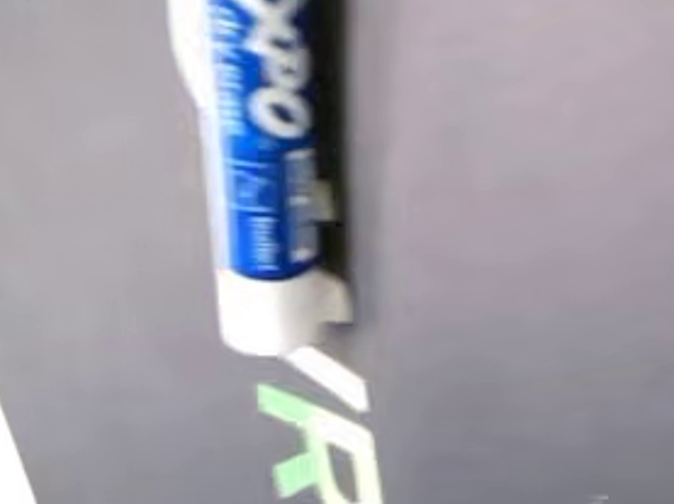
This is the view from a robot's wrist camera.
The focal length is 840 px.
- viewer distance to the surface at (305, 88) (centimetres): 14
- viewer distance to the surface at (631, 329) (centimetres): 12
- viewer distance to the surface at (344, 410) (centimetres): 18
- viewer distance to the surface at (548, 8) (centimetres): 11
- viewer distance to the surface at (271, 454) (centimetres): 21
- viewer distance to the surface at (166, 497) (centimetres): 26
